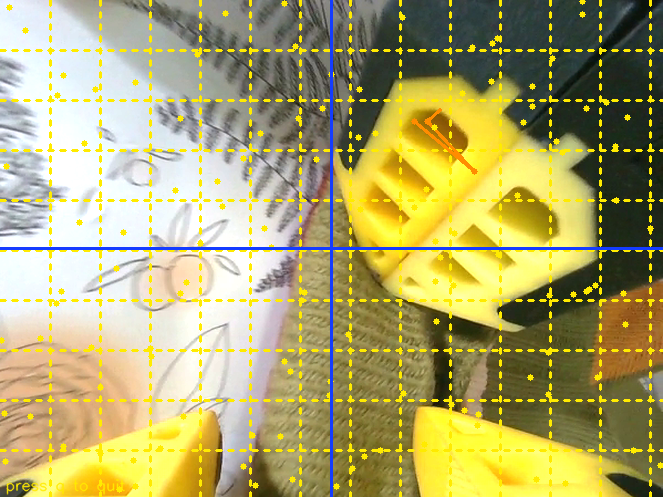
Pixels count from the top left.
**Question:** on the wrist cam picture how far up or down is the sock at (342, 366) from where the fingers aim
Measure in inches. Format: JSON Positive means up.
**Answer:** {"up_in": 0.4}

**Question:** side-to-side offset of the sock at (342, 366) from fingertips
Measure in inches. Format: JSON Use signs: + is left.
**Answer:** {"left_in": -0.2}

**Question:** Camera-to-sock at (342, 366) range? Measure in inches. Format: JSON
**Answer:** {"result_in": 3.8}

